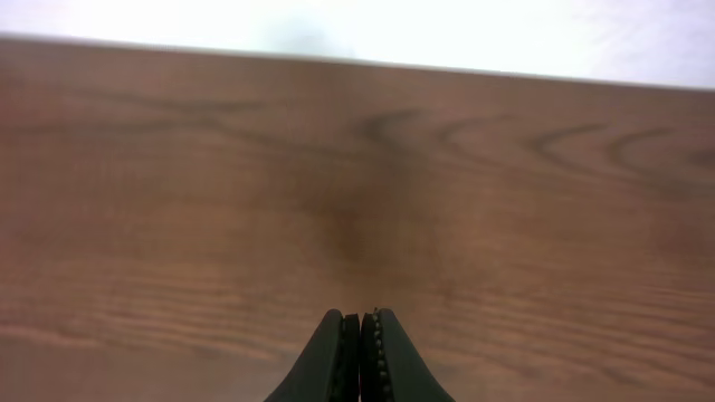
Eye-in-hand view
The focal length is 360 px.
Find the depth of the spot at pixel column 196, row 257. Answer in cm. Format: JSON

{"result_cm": 36.2}

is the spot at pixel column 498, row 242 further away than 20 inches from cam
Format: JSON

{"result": false}

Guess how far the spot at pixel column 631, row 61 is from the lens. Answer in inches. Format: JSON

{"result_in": 17.0}

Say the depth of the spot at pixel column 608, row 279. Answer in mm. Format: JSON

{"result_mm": 367}

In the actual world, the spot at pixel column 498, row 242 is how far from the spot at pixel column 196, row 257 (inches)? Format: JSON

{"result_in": 12.2}

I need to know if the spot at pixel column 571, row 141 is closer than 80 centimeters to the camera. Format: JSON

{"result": true}

